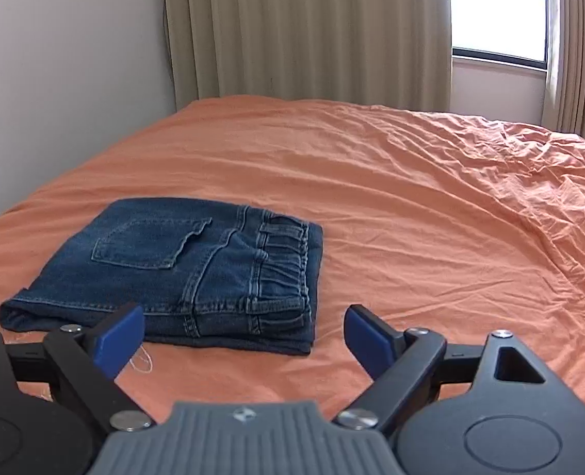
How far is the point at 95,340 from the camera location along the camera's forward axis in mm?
90

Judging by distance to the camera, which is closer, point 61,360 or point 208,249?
point 61,360

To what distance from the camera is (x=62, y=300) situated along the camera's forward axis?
362 mm

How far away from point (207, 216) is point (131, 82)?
1.383 meters

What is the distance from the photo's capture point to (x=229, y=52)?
5.704 ft

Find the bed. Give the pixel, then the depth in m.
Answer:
(430, 205), 0.606 m

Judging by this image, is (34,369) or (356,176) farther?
(356,176)

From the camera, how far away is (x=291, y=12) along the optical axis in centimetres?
158.3

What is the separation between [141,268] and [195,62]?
1.726m

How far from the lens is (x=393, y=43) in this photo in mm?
1550

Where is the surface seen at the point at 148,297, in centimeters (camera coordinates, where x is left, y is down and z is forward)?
(14.3, 6.1, 36.3)

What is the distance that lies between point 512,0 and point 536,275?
1834 mm

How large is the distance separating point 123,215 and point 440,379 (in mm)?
517

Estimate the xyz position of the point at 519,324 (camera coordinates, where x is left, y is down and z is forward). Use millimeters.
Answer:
(-258, 100, 371)

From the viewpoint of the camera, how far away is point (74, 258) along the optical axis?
0.413m

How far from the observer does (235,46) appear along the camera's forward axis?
172.3 centimetres

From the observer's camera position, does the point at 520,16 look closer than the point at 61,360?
No

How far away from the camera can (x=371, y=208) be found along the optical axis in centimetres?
60.3

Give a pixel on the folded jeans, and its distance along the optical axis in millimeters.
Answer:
(188,276), 375 millimeters
